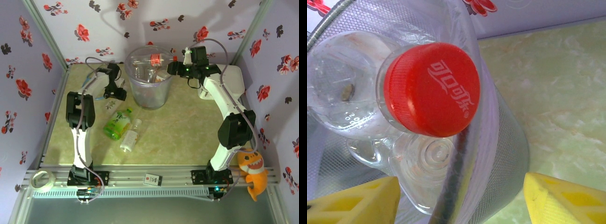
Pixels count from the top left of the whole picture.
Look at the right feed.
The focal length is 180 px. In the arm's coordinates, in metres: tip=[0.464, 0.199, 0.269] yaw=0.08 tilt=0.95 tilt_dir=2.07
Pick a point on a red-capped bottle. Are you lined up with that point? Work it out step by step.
Red-capped bottle: at (429, 89)
Going straight down, the gripper lands at: (537, 186)
Error right in the image ≈ 0.020 m, after correcting for the viewing angle (in raw pixels, the point is left of the landing spot)
Error up in the image ≈ 0.023 m
Image right, in the arm's axes = (cos(yaw), sin(yaw)) = (cos(0.08), sin(0.08)) = (0.997, 0.080)
Image up, in the arm's axes = (-sin(yaw), cos(yaw)) = (-0.080, 0.997)
Move = error right · image right + error up · image up = 0.020 · (0.997, 0.080) + 0.023 · (-0.080, 0.997) = (0.018, 0.025) m
Goal = tip + move = (0.464, 0.199) + (0.018, 0.025) = (0.482, 0.224) m
Length of the move = √(0.018² + 0.025²) = 0.031 m
Lined up (within 0.02 m)? 0.031 ≥ 0.02, so no
